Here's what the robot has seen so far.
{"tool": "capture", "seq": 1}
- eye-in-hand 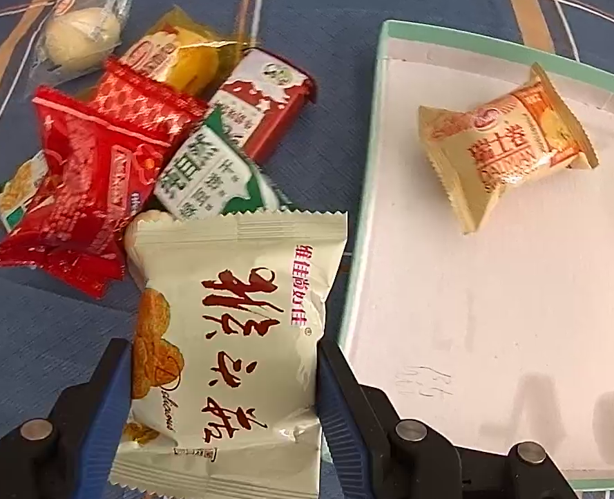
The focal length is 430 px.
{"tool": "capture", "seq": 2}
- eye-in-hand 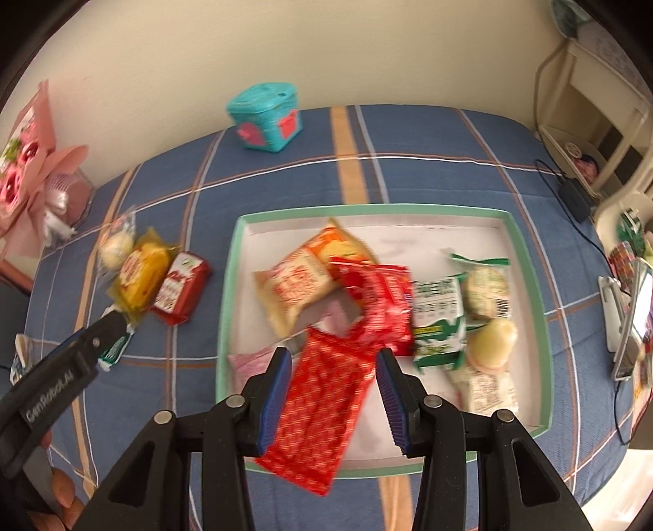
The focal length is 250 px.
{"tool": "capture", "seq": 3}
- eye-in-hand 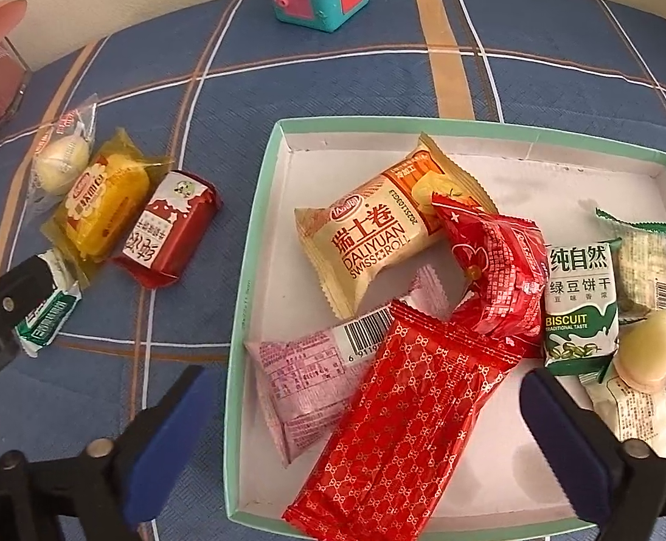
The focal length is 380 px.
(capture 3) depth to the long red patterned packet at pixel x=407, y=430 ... 5.5 in
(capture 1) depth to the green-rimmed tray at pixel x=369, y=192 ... 7.3 in
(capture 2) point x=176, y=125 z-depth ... 13.4 in
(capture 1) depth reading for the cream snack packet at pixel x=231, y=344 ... 4.2 in
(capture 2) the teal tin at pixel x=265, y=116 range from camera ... 9.7 in
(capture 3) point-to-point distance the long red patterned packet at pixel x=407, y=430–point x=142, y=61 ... 15.8 in
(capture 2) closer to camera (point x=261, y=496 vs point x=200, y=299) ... Point x=261, y=496
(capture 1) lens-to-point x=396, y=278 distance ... 7.9 in
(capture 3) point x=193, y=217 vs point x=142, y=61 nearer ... Point x=193, y=217
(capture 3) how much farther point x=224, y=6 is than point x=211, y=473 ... 5.4 in
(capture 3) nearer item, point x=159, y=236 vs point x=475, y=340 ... Point x=475, y=340
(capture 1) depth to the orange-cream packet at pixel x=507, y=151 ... 7.0 in
